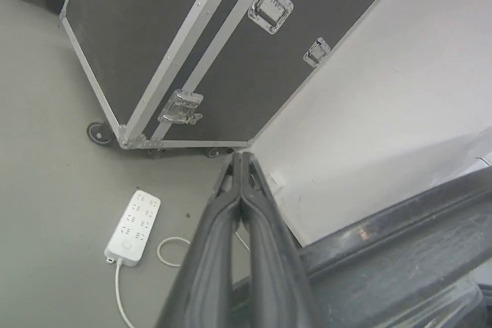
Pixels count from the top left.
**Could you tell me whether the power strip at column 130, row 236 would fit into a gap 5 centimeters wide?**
nope

